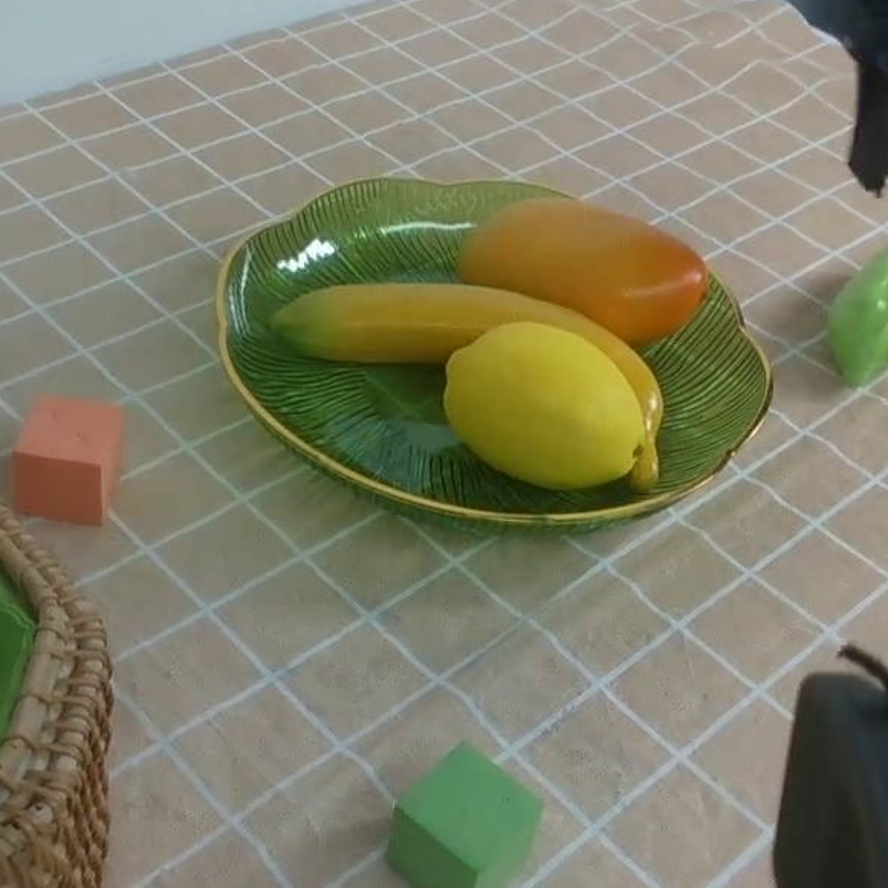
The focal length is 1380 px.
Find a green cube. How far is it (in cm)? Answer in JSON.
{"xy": [465, 813], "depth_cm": 44.5}
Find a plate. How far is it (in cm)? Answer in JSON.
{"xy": [349, 411], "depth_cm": 63.6}
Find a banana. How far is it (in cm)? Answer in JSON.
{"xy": [356, 324], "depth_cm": 63.4}
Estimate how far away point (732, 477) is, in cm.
63.7
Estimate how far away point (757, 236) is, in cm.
80.4
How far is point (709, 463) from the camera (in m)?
0.588
